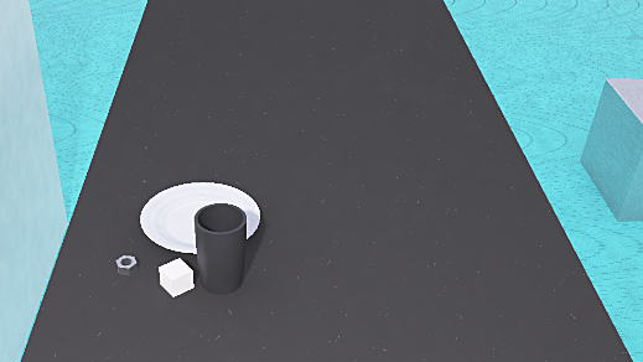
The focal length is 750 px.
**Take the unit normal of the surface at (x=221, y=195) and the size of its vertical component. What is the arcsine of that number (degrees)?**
approx. 69°

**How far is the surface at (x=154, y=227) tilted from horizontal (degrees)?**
approx. 21°

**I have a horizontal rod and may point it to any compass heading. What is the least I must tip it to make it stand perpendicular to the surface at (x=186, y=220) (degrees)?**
approx. 90°

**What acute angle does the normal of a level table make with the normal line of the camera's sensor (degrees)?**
approx. 57°

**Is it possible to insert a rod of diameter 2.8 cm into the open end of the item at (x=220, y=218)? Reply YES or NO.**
YES

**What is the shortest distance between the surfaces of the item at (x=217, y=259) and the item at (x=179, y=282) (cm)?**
approx. 0.9 cm

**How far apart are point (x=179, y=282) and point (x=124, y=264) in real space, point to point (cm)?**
approx. 10.3 cm

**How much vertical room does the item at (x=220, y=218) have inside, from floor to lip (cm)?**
approx. 9.8 cm

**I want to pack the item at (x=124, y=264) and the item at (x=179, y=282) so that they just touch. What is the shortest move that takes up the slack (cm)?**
approx. 4.6 cm

